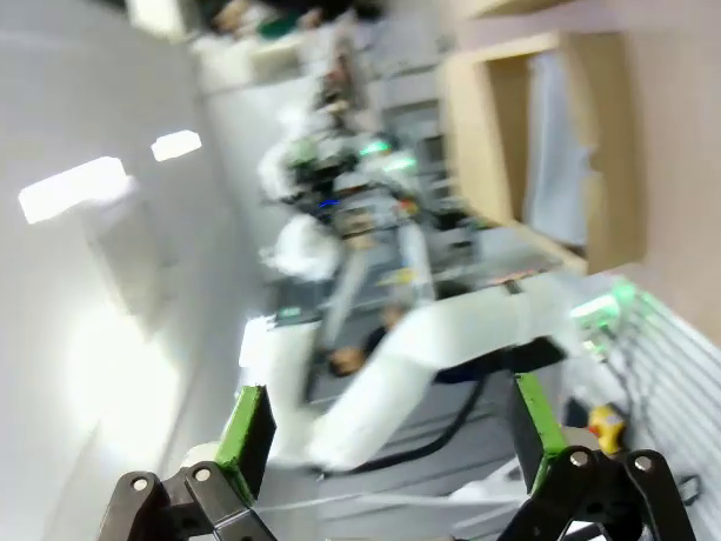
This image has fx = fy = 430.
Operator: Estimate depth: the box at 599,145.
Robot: 33.9 centimeters
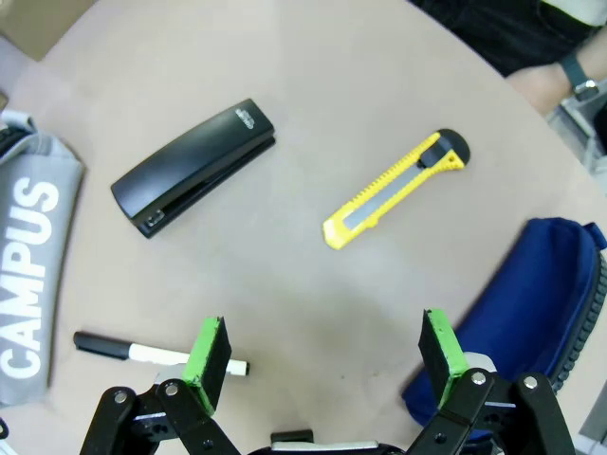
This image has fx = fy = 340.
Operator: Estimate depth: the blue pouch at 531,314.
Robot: 23.3 centimeters
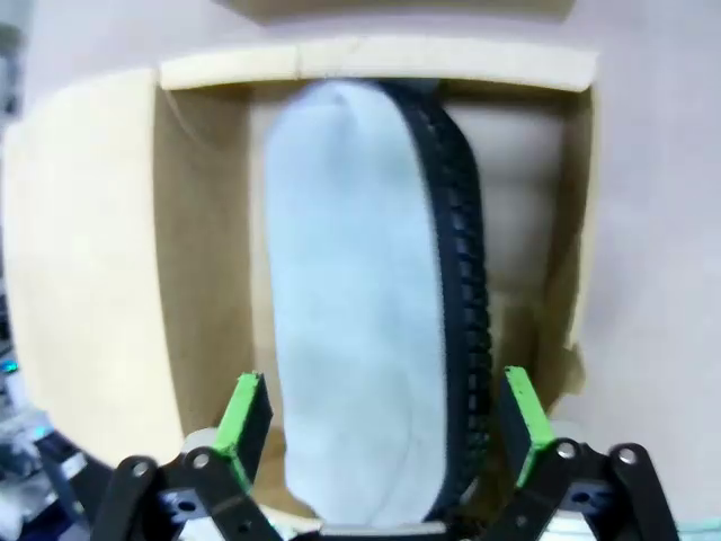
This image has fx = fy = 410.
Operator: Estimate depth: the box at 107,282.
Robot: 18.8 centimeters
